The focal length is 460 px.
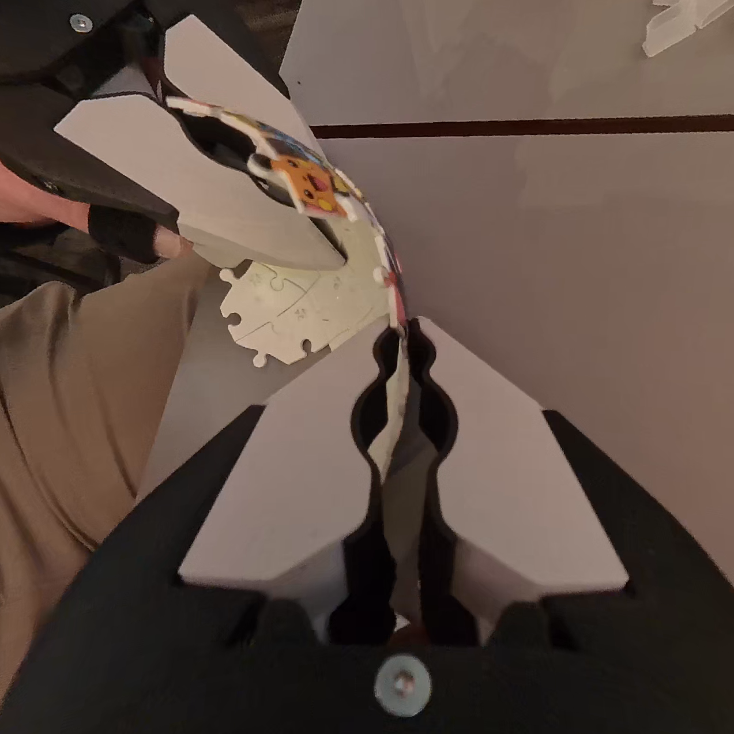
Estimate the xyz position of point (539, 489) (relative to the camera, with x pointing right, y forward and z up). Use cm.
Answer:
(2.9, 7.6, -2.0)

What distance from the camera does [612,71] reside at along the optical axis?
17.0cm

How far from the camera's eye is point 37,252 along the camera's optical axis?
1753 millimetres

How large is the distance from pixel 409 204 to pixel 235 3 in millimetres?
1740

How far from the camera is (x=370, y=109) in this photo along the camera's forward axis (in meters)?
0.228

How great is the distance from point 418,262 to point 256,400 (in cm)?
9.6

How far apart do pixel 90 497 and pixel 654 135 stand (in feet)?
1.350

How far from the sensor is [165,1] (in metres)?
0.161

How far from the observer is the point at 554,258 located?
15.8 centimetres

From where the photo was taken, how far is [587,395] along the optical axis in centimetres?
14.4

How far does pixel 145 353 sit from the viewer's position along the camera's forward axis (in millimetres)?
362

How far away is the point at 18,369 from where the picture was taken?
1.226 feet

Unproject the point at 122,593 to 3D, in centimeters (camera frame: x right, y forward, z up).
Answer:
(-3.2, 6.4, -3.0)

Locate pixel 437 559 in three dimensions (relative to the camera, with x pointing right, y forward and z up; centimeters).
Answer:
(1.2, 7.3, -3.0)

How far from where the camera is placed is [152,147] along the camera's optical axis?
0.152 metres
